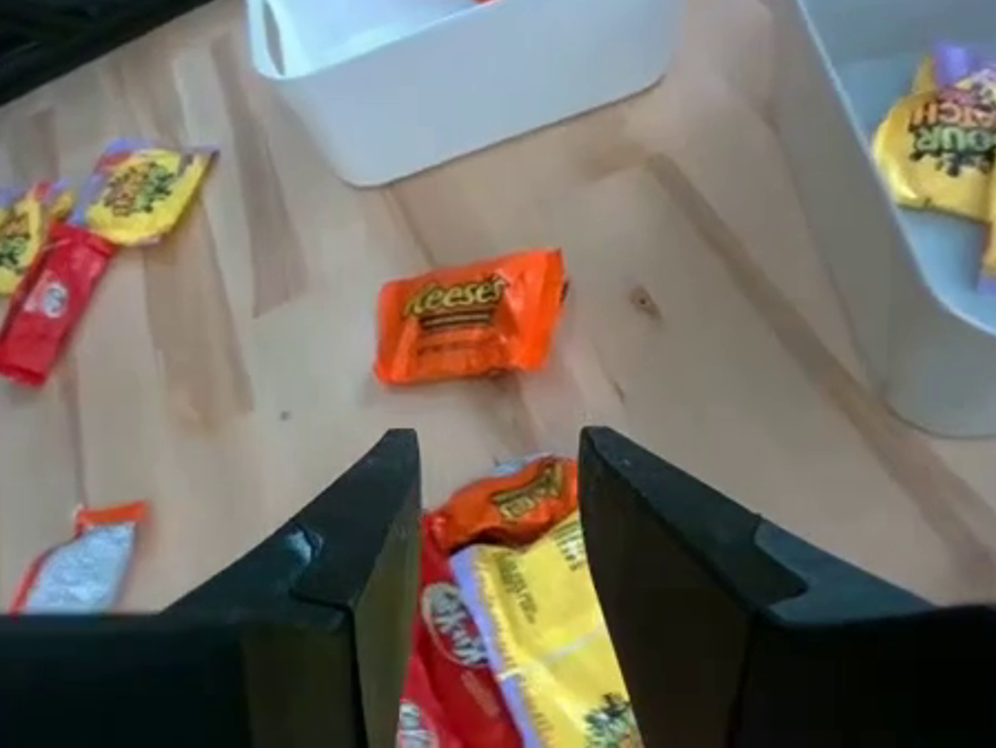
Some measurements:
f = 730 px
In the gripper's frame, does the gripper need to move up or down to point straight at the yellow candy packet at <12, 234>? Down.
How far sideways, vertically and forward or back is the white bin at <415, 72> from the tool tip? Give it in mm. 25 millimetres left, 56 millimetres up and 236 millimetres forward.
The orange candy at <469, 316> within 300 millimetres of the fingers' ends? Yes.
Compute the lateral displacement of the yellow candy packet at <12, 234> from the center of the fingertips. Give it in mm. 258 millimetres left.
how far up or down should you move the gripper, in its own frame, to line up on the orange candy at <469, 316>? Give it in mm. 38 millimetres down.
